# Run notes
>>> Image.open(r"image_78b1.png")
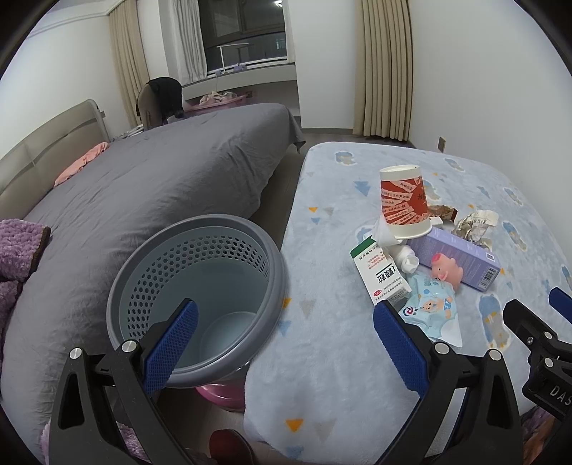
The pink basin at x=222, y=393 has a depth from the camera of 357 mm.
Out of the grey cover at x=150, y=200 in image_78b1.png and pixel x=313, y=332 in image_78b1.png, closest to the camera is pixel x=313, y=332 in image_78b1.png.
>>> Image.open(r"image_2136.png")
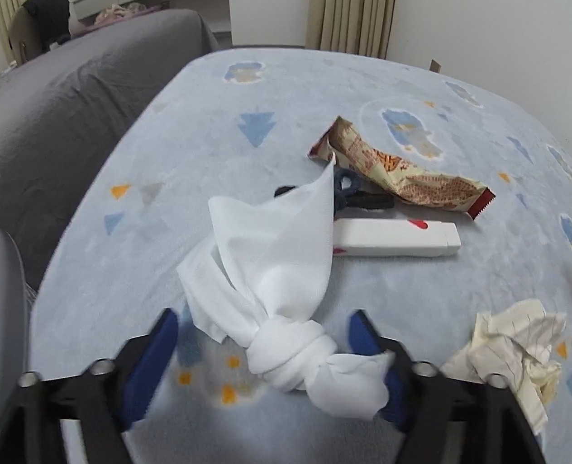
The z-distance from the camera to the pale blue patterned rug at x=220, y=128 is 219 mm.
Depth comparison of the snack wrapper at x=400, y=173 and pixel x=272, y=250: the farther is the snack wrapper at x=400, y=173.
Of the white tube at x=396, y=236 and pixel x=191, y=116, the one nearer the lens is the white tube at x=396, y=236.
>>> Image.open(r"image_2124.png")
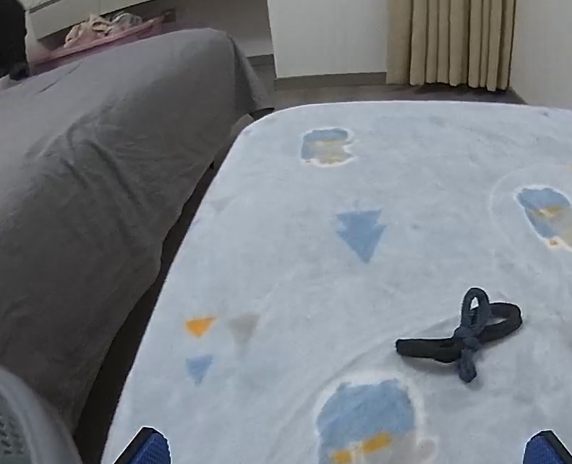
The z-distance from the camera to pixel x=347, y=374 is 201 mm.
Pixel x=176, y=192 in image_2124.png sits 829 mm from the camera.
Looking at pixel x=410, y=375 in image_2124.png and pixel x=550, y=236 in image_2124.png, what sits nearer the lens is pixel x=410, y=375 in image_2124.png.
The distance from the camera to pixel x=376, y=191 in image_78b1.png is 386 mm.
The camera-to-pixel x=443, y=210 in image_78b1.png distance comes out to 292 mm.
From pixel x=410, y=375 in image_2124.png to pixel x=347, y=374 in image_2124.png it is 30 mm.
